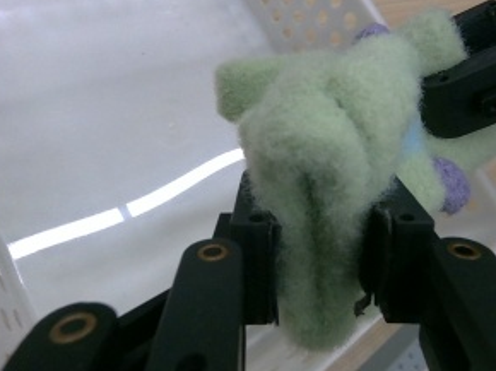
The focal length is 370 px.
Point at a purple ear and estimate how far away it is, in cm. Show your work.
Location: (452, 176)
Opposite edges: (448, 160), (458, 209)
Size in the image = sqrt((458 - 448)^2 + (209 - 160)^2) = 50 px
Real size ≈ 1.4 cm
Depth = focal length * real size / size in the image = 370 * 1.4 / 50 = 10.4 cm
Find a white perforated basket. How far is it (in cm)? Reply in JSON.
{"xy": [82, 156], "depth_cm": 19.1}
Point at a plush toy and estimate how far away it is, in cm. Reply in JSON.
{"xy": [322, 105], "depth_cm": 7.6}
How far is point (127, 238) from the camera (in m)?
0.19
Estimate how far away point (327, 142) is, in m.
0.07
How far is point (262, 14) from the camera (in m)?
0.26
